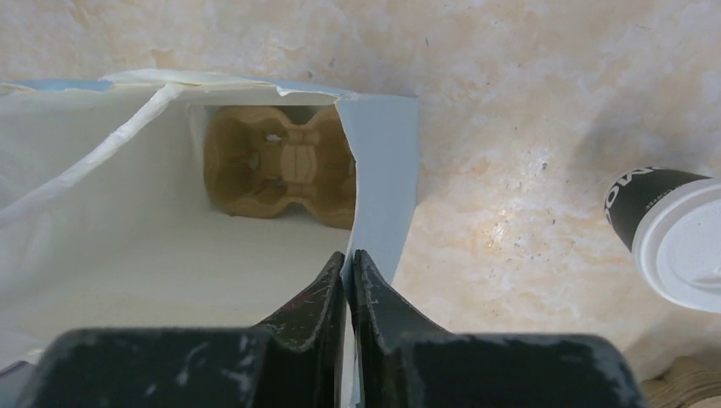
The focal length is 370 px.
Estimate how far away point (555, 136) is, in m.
0.331
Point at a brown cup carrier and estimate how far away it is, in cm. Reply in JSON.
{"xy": [303, 172], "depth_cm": 33.9}
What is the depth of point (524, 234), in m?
0.365
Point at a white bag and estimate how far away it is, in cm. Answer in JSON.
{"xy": [123, 255], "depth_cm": 28.6}
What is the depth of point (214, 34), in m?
0.374
